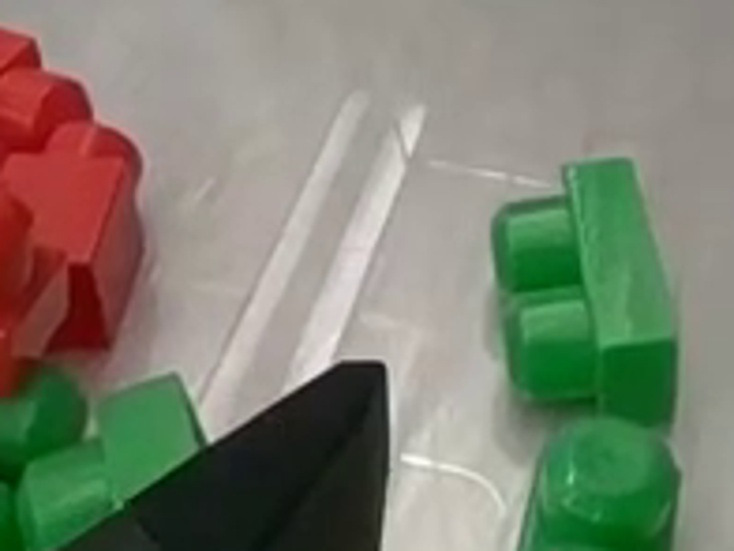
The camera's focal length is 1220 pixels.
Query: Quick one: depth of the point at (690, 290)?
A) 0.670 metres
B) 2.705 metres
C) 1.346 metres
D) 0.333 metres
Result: D) 0.333 metres
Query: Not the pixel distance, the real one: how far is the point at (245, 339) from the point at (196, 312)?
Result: 0.017 metres.
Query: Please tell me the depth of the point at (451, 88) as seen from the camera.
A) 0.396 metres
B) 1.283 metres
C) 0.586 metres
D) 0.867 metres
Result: A) 0.396 metres
